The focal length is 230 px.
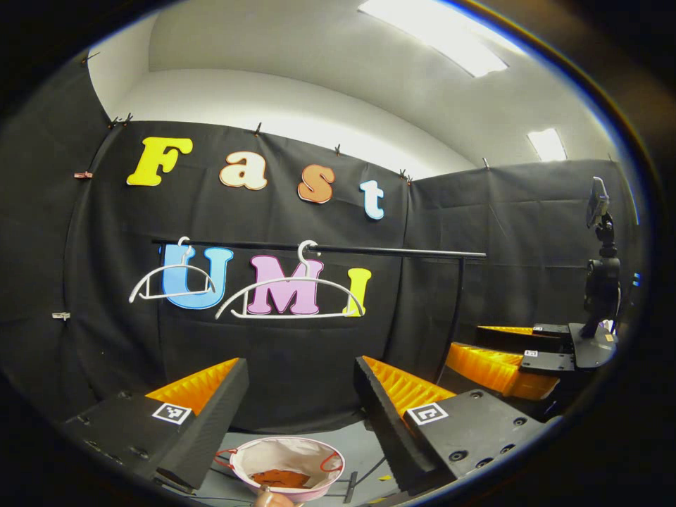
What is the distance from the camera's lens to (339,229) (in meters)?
1.131

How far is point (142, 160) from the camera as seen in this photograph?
68.0 cm

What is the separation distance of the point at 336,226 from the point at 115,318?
1174mm

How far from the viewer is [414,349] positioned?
879 mm

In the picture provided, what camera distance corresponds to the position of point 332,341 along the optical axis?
0.991 metres

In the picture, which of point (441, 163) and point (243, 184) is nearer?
point (243, 184)

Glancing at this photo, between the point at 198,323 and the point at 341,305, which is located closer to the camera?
the point at 198,323

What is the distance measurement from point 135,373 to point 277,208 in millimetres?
1122

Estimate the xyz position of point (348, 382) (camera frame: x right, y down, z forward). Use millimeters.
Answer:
(79, 713, 944)

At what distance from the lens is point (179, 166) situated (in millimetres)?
783

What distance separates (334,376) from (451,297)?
0.690 metres

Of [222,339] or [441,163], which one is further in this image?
[441,163]

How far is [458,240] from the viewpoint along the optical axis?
1.009m

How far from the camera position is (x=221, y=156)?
89.6cm

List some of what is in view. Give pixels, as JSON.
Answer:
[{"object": "pink-and-white laundry hamper", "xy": [282, 453]}, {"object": "black rail", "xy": [386, 251]}]

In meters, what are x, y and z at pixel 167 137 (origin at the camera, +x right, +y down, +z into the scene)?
(-0.839, -0.703, 0.758)

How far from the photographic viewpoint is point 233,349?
0.783m

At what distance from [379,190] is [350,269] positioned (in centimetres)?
56.9
